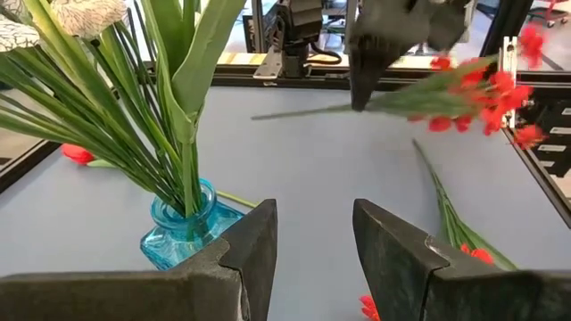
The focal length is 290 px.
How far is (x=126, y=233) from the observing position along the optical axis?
1.130ft

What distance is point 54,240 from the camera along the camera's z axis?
340mm

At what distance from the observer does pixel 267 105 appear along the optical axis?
55.0cm

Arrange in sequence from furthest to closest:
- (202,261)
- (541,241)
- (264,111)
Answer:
1. (264,111)
2. (541,241)
3. (202,261)

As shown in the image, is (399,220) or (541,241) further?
(541,241)

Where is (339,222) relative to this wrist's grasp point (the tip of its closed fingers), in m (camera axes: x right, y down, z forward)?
(0.050, 0.050, 0.231)

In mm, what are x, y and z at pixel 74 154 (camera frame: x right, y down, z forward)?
(-322, -13, 432)

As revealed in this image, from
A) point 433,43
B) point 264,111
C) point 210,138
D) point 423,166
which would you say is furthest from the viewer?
point 264,111

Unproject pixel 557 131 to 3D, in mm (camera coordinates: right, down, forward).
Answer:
(516, -61, 550)

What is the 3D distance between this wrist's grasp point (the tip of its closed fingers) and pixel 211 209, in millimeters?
117

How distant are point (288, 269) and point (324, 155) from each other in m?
0.187

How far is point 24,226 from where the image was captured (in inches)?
14.11

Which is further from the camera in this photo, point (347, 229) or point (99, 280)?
point (347, 229)

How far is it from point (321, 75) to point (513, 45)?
1.079ft

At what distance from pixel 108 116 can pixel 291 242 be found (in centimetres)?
23.2

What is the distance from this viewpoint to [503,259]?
0.901 ft

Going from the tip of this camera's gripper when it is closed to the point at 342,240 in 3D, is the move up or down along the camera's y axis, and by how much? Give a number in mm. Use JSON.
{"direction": "down", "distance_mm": 66}

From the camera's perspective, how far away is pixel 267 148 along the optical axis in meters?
0.452

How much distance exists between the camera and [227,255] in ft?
0.211

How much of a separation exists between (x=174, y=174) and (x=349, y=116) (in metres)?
0.385

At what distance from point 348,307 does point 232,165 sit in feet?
0.816

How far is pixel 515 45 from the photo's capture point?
1.591 ft

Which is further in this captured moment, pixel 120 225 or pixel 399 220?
pixel 120 225

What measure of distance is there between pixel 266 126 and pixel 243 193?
0.510ft

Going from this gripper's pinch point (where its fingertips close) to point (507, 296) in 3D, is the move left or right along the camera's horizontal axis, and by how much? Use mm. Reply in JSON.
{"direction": "right", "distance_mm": 20}

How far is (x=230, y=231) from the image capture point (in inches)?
3.07

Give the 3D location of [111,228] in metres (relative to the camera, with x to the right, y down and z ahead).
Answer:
(-0.217, 0.080, 0.350)
